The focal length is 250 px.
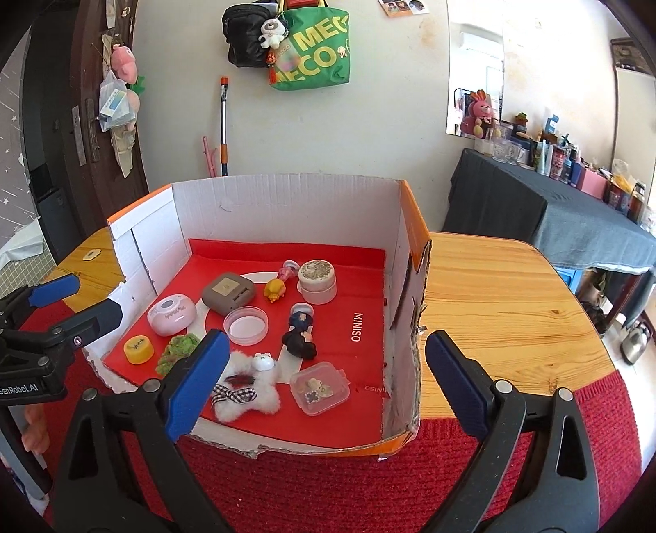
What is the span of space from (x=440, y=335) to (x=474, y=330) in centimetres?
15.8

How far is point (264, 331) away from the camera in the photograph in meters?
0.208

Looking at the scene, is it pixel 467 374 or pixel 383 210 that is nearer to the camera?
pixel 467 374

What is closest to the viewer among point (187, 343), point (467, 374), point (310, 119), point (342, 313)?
point (467, 374)

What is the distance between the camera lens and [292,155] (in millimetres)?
1141

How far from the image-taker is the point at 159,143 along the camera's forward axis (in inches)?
45.12

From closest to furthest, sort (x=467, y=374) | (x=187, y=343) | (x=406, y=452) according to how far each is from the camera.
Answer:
1. (x=467, y=374)
2. (x=406, y=452)
3. (x=187, y=343)

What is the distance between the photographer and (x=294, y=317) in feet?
0.684

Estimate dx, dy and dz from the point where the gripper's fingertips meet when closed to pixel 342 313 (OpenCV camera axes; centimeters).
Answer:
(1.4, 1.2, 10.3)

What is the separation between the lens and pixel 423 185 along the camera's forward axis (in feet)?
3.731

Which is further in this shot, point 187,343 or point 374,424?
point 187,343

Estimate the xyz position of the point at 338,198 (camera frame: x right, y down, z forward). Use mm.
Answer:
(13, -64, 252)

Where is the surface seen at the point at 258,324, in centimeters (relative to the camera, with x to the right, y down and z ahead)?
(-6.2, 5.8, 22.1)

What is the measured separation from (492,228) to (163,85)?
1737 millimetres

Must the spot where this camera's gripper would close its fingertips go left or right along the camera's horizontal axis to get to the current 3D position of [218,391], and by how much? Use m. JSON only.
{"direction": "left", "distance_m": 0.075}

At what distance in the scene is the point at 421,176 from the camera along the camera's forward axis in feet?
3.643

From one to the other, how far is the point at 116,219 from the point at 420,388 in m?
0.287

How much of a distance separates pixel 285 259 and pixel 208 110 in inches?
47.03

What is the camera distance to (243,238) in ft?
0.968

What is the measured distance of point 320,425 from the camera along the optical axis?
13.8 centimetres

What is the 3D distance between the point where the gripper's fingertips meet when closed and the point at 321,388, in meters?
0.051

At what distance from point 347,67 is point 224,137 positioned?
654 millimetres

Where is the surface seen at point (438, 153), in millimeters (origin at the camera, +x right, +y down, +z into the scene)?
(529, -506, 1031)

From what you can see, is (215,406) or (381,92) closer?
(215,406)

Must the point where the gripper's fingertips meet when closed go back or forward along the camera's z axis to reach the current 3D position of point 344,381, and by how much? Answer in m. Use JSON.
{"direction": "forward", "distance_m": 0.023}

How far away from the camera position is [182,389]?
0.213ft

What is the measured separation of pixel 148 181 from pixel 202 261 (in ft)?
4.918
